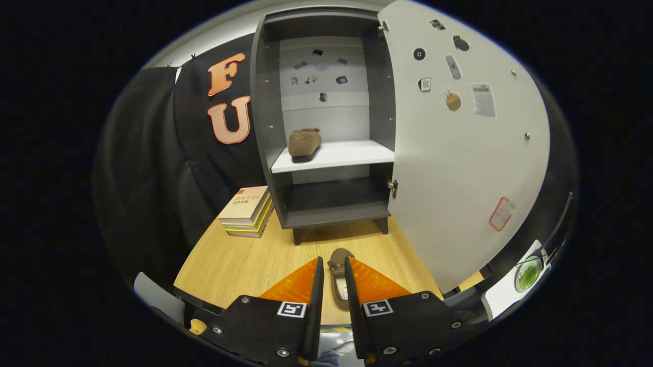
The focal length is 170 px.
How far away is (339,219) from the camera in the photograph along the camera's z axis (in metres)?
0.466

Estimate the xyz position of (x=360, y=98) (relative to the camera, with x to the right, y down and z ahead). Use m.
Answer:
(0.115, -0.410, 0.554)

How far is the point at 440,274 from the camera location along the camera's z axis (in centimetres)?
23.9

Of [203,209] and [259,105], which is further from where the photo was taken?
[203,209]

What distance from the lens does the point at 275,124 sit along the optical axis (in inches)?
17.29

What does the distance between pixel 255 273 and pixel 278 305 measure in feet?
1.484

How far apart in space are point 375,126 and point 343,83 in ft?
0.779

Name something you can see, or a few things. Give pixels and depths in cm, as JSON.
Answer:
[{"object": "wooden table", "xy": [235, 259], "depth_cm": 44.9}, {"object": "dark grey shoe cabinet", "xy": [266, 127], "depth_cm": 35.1}]

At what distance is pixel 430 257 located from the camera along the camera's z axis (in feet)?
0.913

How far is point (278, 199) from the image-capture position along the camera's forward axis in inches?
16.42

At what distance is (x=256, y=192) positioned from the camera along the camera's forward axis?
0.669 meters

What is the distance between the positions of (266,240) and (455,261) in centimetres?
56.5

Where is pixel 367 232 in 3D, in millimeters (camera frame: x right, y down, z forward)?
(125, 167, 554)

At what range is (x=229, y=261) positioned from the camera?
43.9cm

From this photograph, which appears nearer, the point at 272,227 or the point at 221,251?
the point at 221,251

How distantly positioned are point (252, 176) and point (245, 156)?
136mm

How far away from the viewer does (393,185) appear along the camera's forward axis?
16.25 inches
